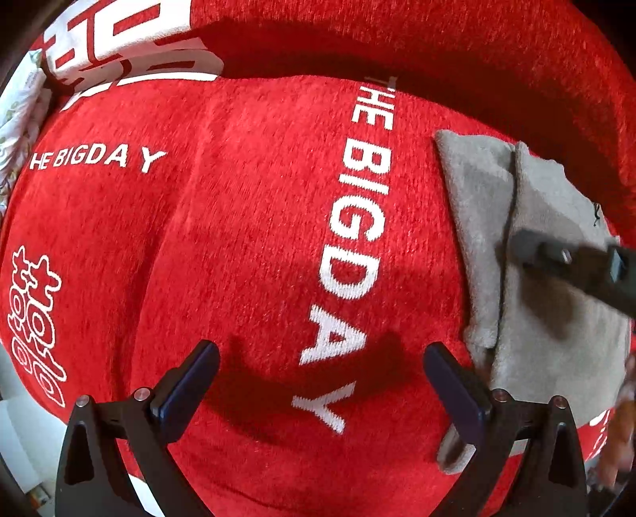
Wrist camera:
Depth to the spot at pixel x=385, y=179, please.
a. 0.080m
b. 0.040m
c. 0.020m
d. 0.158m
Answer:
d. 0.158m
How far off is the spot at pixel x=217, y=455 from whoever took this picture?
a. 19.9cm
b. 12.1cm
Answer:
b. 12.1cm
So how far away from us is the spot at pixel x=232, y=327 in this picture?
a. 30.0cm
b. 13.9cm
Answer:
b. 13.9cm
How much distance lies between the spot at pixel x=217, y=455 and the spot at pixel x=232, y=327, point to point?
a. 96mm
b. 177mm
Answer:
a. 96mm
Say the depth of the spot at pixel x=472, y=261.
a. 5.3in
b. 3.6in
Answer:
a. 5.3in
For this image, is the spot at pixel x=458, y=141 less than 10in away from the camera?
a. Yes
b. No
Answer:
a. Yes
